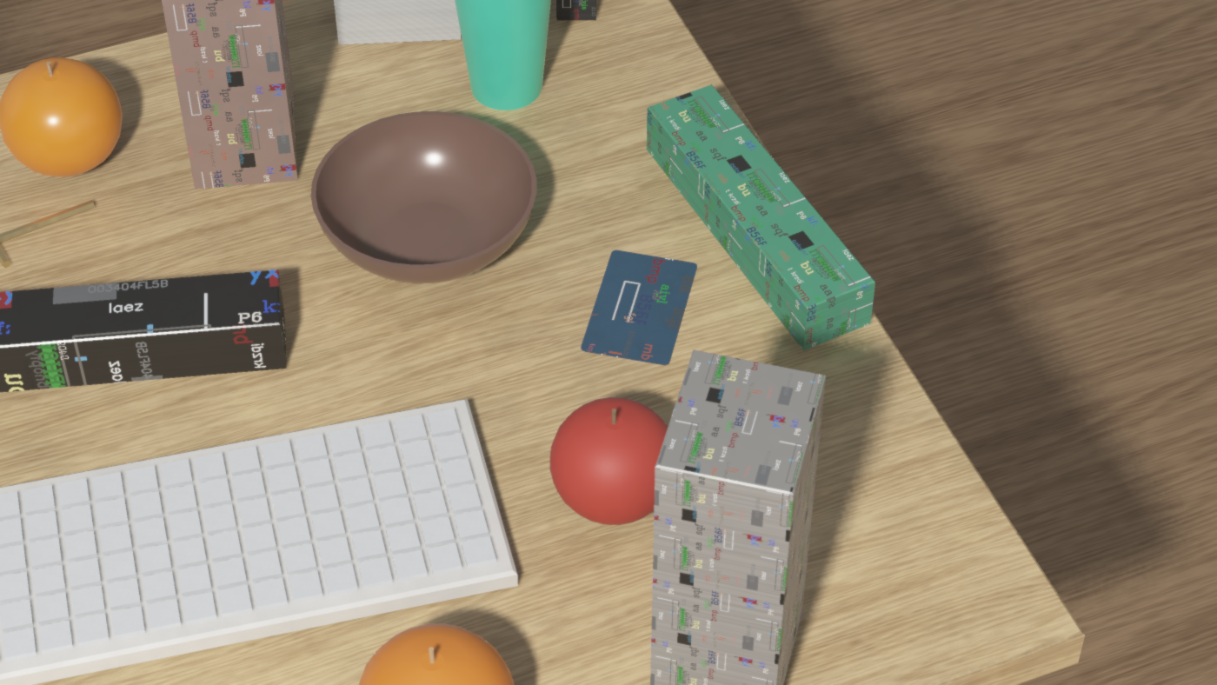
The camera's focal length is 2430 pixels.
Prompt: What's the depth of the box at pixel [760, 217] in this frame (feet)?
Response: 4.8

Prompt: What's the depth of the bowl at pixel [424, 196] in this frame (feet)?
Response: 5.0

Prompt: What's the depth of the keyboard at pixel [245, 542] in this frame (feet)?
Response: 4.3

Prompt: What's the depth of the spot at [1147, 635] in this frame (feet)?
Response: 6.9

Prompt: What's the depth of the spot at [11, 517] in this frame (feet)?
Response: 4.4

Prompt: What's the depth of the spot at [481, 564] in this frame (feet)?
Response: 4.3

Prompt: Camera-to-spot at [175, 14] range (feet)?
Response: 4.7

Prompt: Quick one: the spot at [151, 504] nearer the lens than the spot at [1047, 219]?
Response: Yep.

